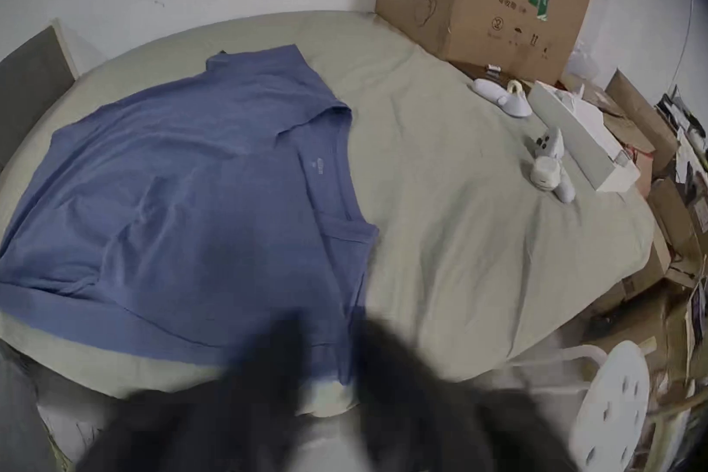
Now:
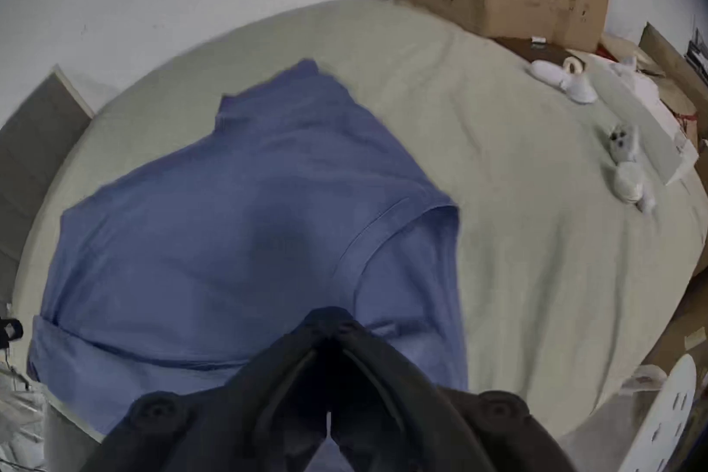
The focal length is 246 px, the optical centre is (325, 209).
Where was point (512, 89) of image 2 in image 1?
[450, 97]
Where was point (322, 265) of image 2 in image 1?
[258, 185]
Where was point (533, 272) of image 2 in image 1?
[435, 217]
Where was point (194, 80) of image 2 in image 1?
[182, 56]
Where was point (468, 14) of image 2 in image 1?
[433, 39]
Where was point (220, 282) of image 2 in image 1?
[176, 193]
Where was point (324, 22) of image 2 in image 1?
[306, 27]
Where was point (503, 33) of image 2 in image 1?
[460, 58]
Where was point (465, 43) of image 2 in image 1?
[422, 60]
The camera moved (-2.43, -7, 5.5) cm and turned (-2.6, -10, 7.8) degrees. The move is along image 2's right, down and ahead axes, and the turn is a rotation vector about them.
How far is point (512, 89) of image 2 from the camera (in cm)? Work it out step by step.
In image 1: (450, 97)
Lens distortion: too large to triangulate
Depth by eye: about 26.6 cm
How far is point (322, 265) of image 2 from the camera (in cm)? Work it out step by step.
In image 1: (258, 185)
Lens distortion: small
Corrected for the turn = (258, 185) rotated by (2.6, 10, -7.8) degrees = (299, 181)
Parallax in y = 181 - 265 = -84 px
Pixels from centre = 181 - 209 = -28 px
Depth = (focal length * move down - pixels from centre * move ahead) / parallax = (246 * (-7) - (-28) * 5.5) / (-84) = (-1722 - (-154)) / (-84) = -1568 / (-84) = 18.7 cm
